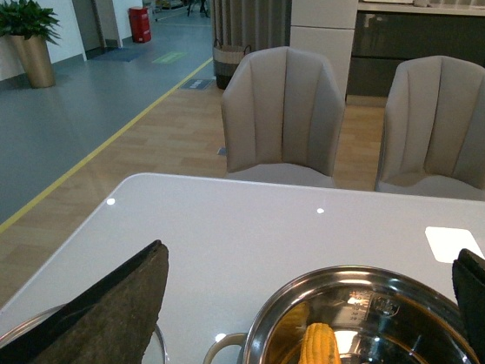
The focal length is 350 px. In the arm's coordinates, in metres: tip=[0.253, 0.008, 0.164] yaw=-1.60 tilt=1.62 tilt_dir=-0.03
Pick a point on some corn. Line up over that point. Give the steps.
Corn: at (319, 361)
Going straight down, the gripper lands: below the picture
Error right in the picture: about 0.041 m
Error up in the picture: about 0.142 m
Picture right, in the arm's axes = (cos(yaw), sin(yaw)) = (cos(-1.60), sin(-1.60)) = (-0.029, -1.000)
Picture up, in the arm's axes = (-sin(yaw), cos(yaw)) = (1.000, -0.029)
Move = error right * picture right + error up * picture up = 0.041 * (-0.029, -1.000) + 0.142 * (1.000, -0.029) = (0.141, -0.045) m
Target = tip + move = (0.253, 0.008) + (0.141, -0.045) = (0.394, -0.037) m
Distance to move = sqrt(0.141^2 + (-0.045)^2) = 0.148 m
Lined up before moving (within 0.02 m)? 0.148 >= 0.02, so no
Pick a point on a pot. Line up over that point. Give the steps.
Pot: at (270, 335)
Going straight down, the gripper lands: below the picture
Error right in the picture: about -0.008 m
Error up in the picture: about 0.148 m
Picture right, in the arm's axes = (cos(yaw), sin(yaw)) = (cos(-1.60), sin(-1.60)) = (-0.029, -1.000)
Picture up, in the arm's axes = (-sin(yaw), cos(yaw)) = (1.000, -0.029)
Move = error right * picture right + error up * picture up = -0.008 * (-0.029, -1.000) + 0.148 * (1.000, -0.029) = (0.148, 0.004) m
Target = tip + move = (0.253, 0.008) + (0.148, 0.004) = (0.401, 0.012) m
Distance to move = sqrt(0.148^2 + 0.004^2) = 0.148 m
Lined up before moving (within 0.02 m)? 0.148 >= 0.02, so no
